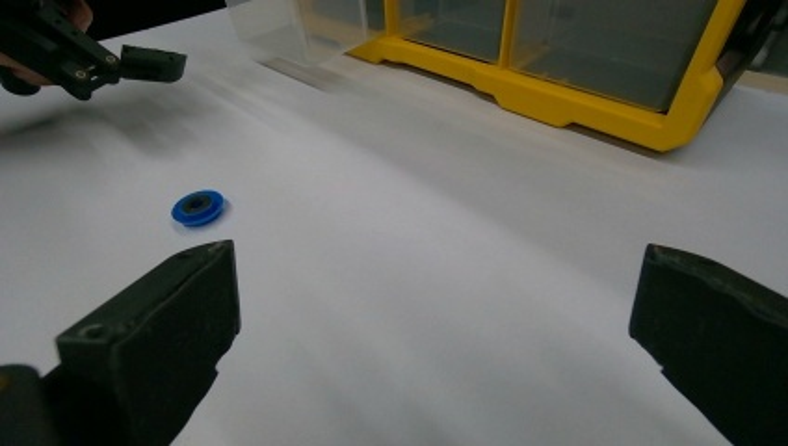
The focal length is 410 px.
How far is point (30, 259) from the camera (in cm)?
22.5
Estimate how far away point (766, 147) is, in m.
0.26
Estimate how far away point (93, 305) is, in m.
0.20
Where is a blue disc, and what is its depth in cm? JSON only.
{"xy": [197, 209], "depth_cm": 23.5}
